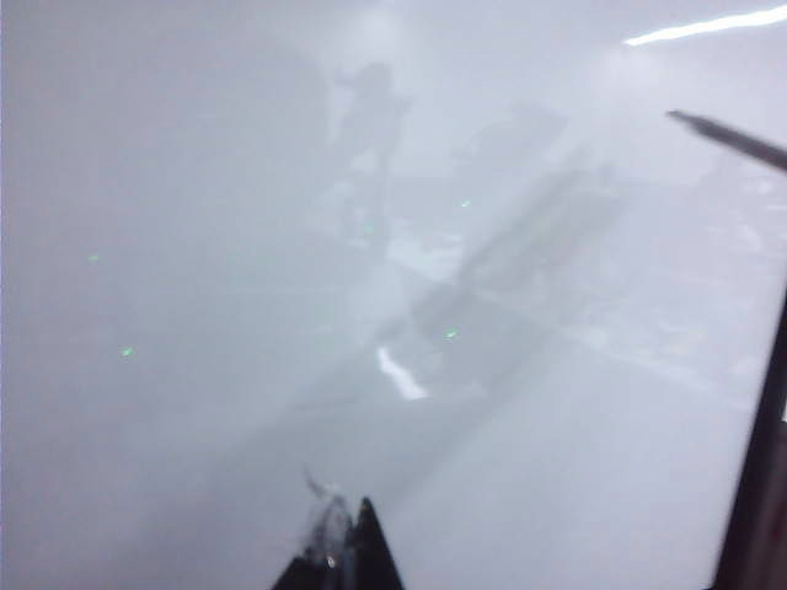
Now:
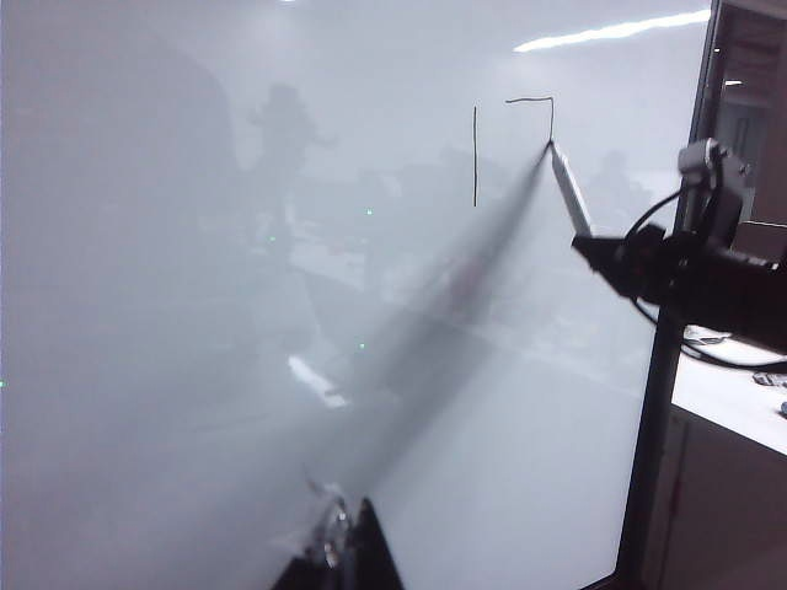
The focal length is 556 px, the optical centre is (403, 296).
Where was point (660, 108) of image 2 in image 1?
[784, 99]
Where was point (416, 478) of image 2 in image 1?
[500, 477]
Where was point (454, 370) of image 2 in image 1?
[544, 370]
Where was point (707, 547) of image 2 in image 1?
out of view
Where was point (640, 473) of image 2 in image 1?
[743, 492]
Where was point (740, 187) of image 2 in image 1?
out of view
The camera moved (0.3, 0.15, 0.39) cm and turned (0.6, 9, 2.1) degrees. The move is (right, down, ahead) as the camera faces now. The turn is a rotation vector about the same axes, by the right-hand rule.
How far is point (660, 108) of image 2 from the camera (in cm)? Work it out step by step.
In image 1: (784, 99)
Lens distortion: small
Without the rotation = (784, 99) rotated by (-0.6, -9, -2.1) degrees = (660, 111)
Shift in y = 111 − 108 = 3 px, too small to triangulate
Depth by eye ≈ 61.3 cm
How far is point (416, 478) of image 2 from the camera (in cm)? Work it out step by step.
In image 1: (500, 477)
Lens distortion: small
Without the rotation = (500, 477) rotated by (-0.6, -9, -2.1) degrees = (418, 479)
Shift in x = 418 − 416 = 2 px, too small to triangulate
Depth by eye ≈ 53.9 cm
